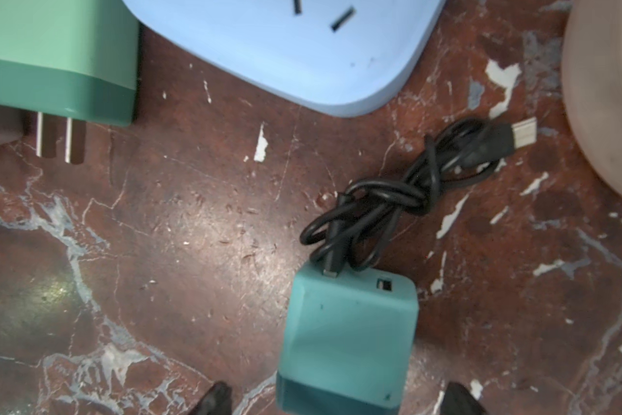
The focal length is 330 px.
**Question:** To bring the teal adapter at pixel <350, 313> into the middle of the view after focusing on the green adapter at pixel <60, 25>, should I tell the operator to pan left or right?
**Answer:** right

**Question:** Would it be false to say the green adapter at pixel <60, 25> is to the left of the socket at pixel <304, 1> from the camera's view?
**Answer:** no

